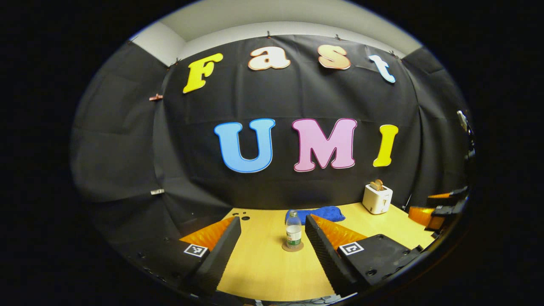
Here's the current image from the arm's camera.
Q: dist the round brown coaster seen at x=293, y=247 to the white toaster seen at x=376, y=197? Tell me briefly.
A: About 22.1 in, straight-line.
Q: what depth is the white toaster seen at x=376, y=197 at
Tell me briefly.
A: Roughly 22.7 in.
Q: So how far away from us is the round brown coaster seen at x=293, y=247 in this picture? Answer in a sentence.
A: I'd estimate 17.0 in.
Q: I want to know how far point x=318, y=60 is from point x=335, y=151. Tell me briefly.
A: 25.2 in or so.
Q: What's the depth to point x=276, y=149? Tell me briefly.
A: Maybe 28.4 in.
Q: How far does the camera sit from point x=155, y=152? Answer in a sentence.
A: The depth is 27.1 in.
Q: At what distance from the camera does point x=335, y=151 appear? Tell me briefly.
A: 26.8 in.
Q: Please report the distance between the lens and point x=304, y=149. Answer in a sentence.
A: It's about 27.3 in away.
